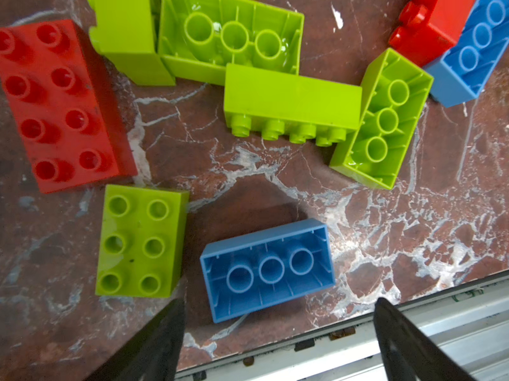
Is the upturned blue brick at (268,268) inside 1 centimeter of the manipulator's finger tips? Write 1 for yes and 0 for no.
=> 0
